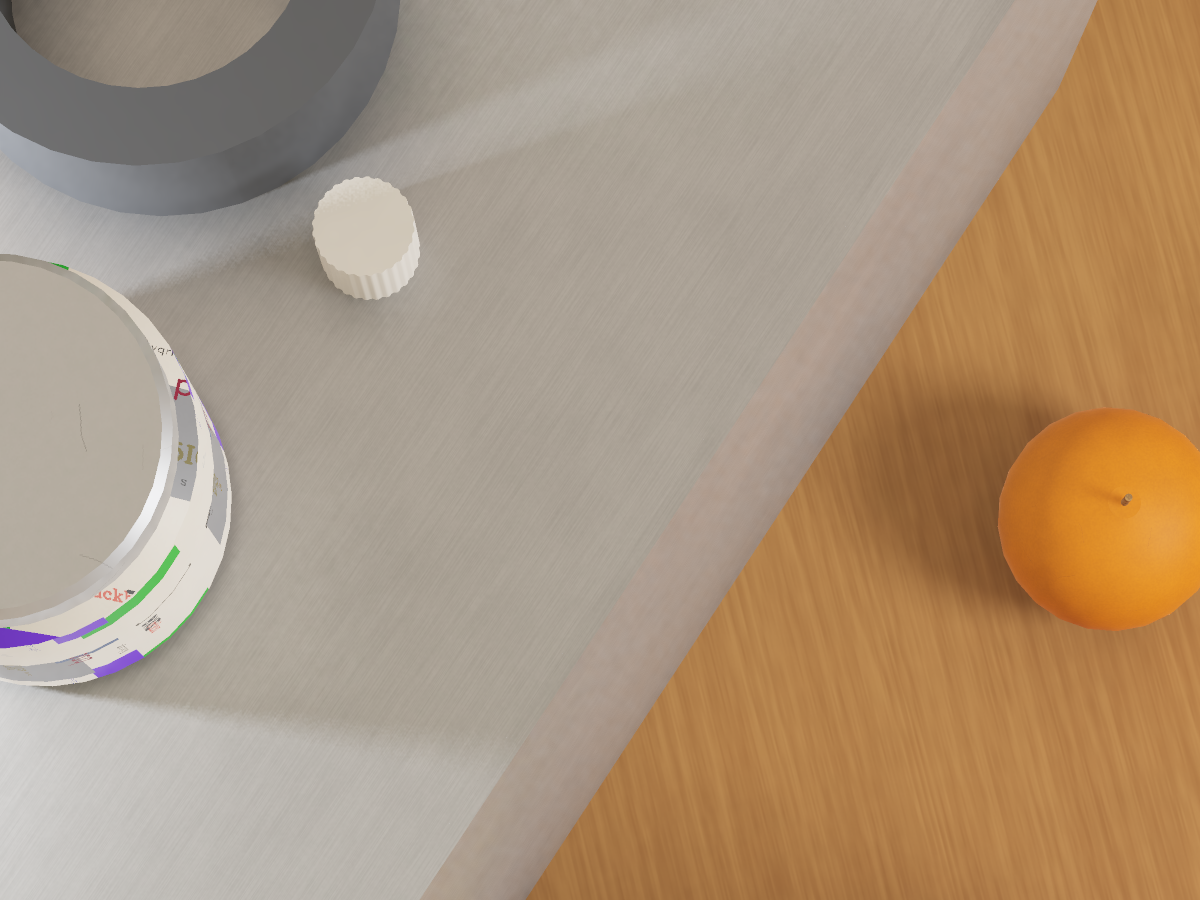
Does point (x=783, y=88) sit beyond the 110 centimeters mark from the camera? Answer in JSON.
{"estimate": false}
Which has the larger depth value, point (x=156, y=70) or point (x=1077, y=82)? Answer in JSON.
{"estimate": "point (x=1077, y=82)"}
Judging from the image, how far is point (x=2, y=145) from point (x=662, y=14)? Use centimetres. Answer in JSON.
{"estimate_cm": 16}
Give me the range from the camera to the cap at (x=366, y=238). Use centimetres. Answer in JSON.
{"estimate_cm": 85}
Estimate the distance that separates point (x=783, y=88) and point (x=156, y=70). Use centimetres. Answer in JSON.
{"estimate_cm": 15}
Which is closer to where the photo was taken from, point (x=2, y=145) or point (x=966, y=727)? Answer in JSON.
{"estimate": "point (x=2, y=145)"}
